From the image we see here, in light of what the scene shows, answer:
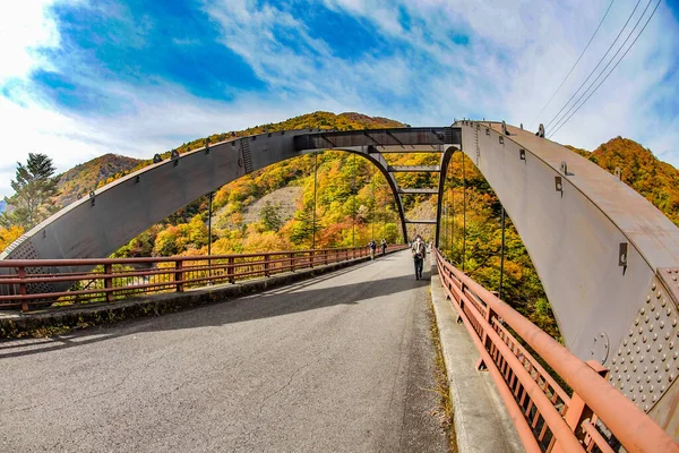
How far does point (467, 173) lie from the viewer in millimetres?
55594

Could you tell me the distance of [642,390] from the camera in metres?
2.79

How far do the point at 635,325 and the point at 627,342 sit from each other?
18cm

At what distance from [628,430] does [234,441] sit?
2648 millimetres

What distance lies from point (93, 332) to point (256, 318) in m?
2.71

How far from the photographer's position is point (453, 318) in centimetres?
695

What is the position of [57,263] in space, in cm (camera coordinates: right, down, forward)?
(-497, 65, 660)

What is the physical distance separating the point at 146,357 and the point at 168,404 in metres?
1.64

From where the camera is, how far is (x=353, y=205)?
2557 inches

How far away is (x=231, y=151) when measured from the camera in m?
11.9

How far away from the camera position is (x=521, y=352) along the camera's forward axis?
3.13 meters

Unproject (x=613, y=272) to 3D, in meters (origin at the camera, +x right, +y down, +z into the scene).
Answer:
(2.58, 0.43, 3.52)

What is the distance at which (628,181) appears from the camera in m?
44.6

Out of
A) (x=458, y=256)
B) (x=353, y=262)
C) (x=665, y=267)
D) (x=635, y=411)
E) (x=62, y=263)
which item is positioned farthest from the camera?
(x=458, y=256)

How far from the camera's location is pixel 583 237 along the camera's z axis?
415 cm

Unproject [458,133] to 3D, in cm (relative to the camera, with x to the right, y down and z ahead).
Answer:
(486, -380, 1527)

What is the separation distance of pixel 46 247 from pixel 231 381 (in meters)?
5.47

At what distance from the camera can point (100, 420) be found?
316 cm

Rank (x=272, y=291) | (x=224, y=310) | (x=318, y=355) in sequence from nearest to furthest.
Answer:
(x=318, y=355) → (x=224, y=310) → (x=272, y=291)

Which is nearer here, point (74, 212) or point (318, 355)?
point (318, 355)

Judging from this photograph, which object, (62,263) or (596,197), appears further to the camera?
(62,263)

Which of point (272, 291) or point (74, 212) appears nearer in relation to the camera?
point (74, 212)

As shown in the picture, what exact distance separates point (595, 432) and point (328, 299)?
8.74m
